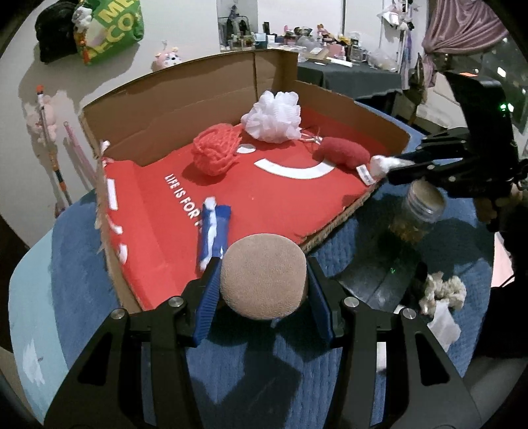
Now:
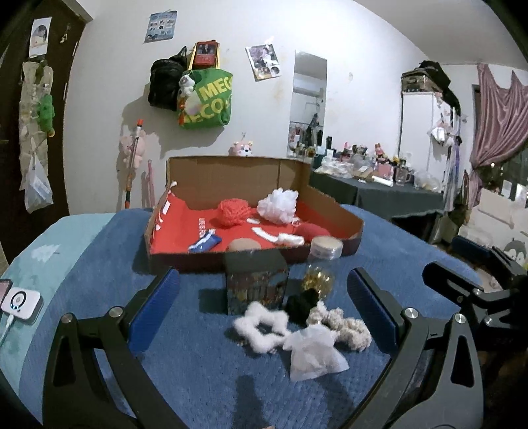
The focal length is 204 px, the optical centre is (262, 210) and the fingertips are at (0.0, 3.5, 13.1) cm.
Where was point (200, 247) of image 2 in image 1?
[217, 250]
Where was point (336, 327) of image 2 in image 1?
[442, 295]
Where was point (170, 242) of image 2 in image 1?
[157, 265]
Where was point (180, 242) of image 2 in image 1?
[172, 252]
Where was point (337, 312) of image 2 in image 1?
[439, 277]
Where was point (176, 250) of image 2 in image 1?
[180, 278]
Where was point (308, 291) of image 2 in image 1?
[418, 266]
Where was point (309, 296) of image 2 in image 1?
[421, 276]
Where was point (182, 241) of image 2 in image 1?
[172, 244]
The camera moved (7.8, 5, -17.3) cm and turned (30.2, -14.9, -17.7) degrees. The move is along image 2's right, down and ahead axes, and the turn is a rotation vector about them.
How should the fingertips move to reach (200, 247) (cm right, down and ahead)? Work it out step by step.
Same point in image 1: (217, 250)
Lens distortion: small
With the camera's turn undone = (217, 250) rotated by (-30.2, 14.9, 17.7) degrees = (235, 370)
Shift in y = 370 - 247 = 123 px
Pixels from centre = 370 - 210 = 160 px
Depth = (focal length · move down - pixels from centre · move ahead) / shift = (204 · 5 - 160 · (-17.3)) / 123 = (1020 - (-2768)) / 123 = 3788 / 123 = 30.8 cm
Right of the camera ≈ -9.7 cm
Down from the camera ≈ 5.8 cm
From the fingertips = (right, down, depth) - fingertips = (-9.7, 5.8, 30.8) - (0.0, 3.5, 13.1) = (-9.7, 2.3, 17.7) cm
Is that point where the fingertips would close? no
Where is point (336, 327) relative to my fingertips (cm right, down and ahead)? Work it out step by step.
Same point in image 1: (442, 295)
Lens distortion: too large to triangulate
Estimated depth ≈ 18.5 cm
Right of the camera ≈ 8.1 cm
Down from the camera ≈ 12.8 cm
From the fingertips = (right, down, depth) - fingertips = (8.1, 12.8, 18.5) - (0.0, 3.5, 13.1) = (8.1, 9.3, 5.4) cm
Is that point where the fingertips would close? no
